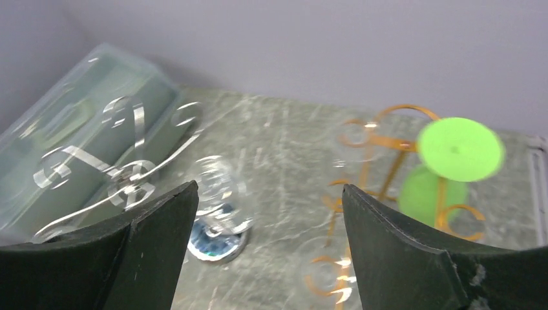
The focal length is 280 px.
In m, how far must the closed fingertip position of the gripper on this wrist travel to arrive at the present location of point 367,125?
0.208

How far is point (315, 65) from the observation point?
0.634 meters

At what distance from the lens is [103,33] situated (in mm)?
744

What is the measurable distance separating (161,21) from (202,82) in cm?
20.6

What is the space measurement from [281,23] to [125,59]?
1.140ft

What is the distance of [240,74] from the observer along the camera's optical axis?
28.99 inches

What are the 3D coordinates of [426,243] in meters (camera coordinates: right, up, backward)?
(0.038, -0.023, -0.071)

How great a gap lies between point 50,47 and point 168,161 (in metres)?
0.401

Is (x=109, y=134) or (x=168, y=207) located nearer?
(x=168, y=207)

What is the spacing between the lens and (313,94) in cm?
72.6

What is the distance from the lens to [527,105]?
570 millimetres

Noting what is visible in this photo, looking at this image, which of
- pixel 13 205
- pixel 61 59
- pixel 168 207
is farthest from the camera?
pixel 61 59

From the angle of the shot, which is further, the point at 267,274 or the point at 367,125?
the point at 267,274

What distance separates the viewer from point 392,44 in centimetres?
53.0

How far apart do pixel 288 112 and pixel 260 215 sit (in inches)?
11.08

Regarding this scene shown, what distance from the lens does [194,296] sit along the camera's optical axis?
57.5 centimetres

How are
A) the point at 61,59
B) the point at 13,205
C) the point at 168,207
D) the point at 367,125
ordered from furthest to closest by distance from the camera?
the point at 61,59 > the point at 13,205 > the point at 367,125 > the point at 168,207

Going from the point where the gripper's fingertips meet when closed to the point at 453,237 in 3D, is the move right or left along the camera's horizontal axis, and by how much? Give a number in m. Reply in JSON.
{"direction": "right", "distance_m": 0.055}

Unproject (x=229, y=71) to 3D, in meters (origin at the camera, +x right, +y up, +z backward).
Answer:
(-0.130, 0.217, -0.738)

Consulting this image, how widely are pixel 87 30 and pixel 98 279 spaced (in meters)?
0.908

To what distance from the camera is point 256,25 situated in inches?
22.82

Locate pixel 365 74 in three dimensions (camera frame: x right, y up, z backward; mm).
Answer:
(190, 174, -617)

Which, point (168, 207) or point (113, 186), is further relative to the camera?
point (113, 186)

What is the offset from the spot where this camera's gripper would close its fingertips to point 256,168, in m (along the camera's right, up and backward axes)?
(-0.050, -0.018, -0.534)

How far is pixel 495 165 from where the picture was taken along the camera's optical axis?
0.875 ft

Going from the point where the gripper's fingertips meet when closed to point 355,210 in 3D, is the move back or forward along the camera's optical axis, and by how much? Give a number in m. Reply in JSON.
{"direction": "back", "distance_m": 0.029}

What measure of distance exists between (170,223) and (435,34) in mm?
544
